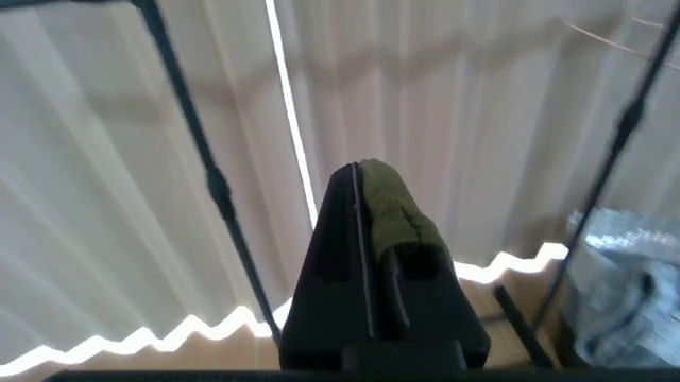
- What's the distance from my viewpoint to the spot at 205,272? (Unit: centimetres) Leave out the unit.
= 104.7
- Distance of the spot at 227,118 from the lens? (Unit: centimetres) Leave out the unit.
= 77.9
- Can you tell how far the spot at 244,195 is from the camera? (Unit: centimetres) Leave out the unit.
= 91.1
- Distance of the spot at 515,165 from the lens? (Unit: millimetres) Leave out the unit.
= 955
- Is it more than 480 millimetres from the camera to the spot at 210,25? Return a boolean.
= true
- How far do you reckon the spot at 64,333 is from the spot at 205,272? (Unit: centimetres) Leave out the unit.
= 55.1
